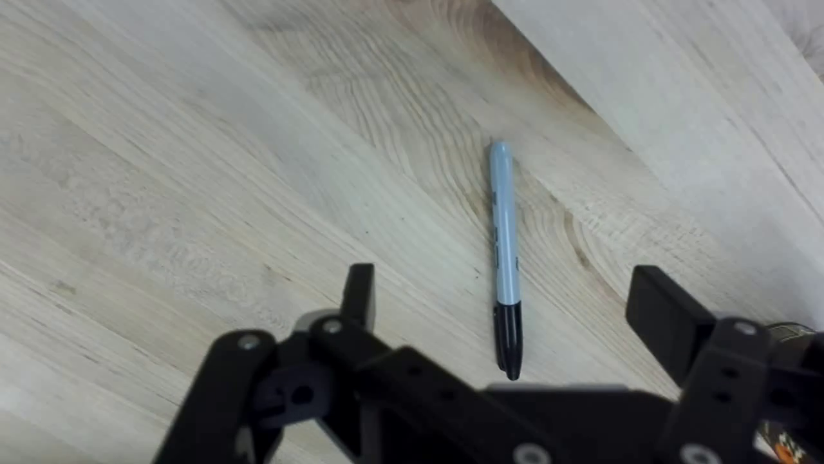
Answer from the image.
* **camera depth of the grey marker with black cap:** 25cm
